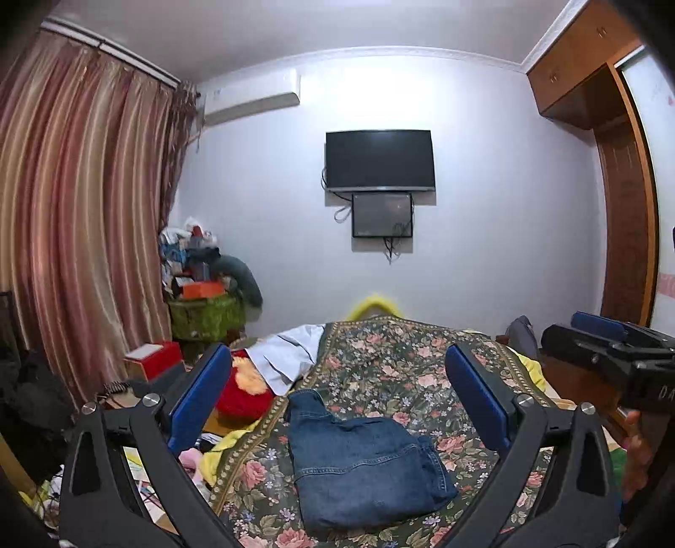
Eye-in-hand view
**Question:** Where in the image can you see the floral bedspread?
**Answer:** (405, 367)

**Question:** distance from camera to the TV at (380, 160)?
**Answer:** About 1619 millimeters

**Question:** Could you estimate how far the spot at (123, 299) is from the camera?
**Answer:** About 1282 millimeters

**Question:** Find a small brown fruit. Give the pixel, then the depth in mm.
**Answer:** I don't see a small brown fruit.

